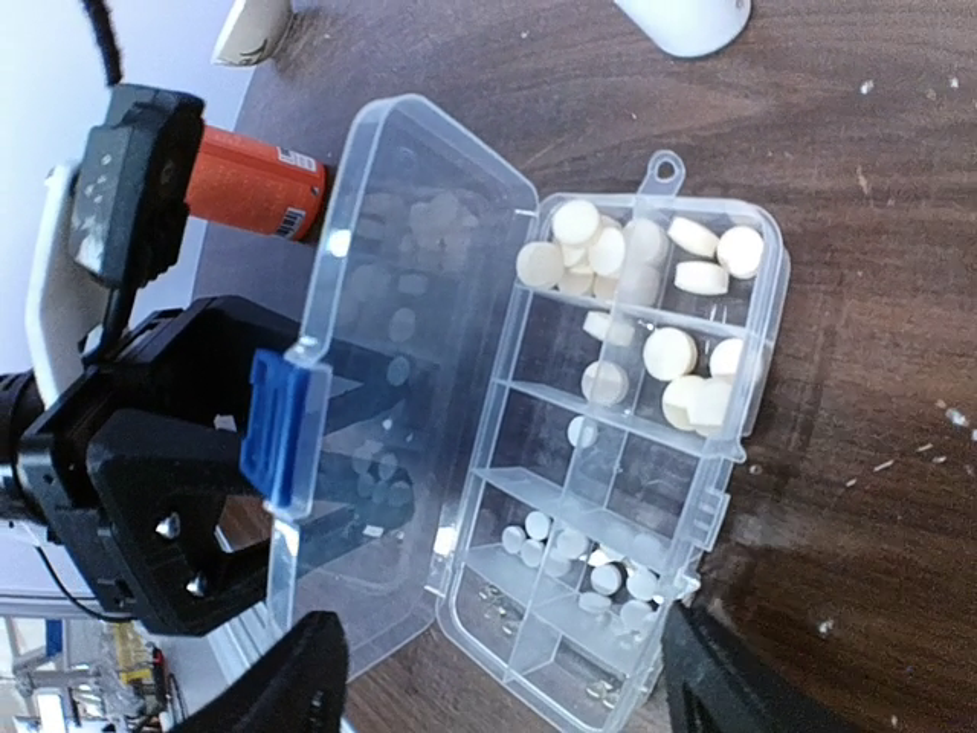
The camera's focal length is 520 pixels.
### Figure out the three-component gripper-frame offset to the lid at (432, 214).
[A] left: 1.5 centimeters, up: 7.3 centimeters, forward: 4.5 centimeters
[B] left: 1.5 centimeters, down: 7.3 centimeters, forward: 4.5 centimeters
[A]

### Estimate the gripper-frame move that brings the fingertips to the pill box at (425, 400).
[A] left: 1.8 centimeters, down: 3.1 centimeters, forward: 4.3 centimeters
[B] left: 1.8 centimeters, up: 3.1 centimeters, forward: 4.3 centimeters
[B]

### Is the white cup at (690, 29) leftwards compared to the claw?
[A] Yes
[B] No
[B]

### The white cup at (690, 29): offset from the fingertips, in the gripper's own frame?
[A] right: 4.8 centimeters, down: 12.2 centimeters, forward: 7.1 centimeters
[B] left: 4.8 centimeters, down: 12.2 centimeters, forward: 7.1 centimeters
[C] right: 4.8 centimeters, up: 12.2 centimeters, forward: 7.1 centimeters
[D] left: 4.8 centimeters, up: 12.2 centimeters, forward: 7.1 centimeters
[C]

